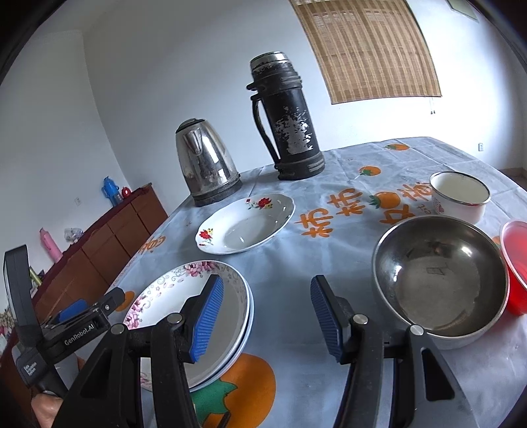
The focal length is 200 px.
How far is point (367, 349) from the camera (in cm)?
5.2
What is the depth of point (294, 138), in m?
0.445
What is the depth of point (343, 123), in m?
1.503
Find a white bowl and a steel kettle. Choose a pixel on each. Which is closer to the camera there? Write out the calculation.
White bowl: pixel (251, 220), depth: about 38.9 cm
Steel kettle: pixel (209, 171), depth: about 53.5 cm
Depths: 38.9 < 53.5
Closer to the camera: white bowl
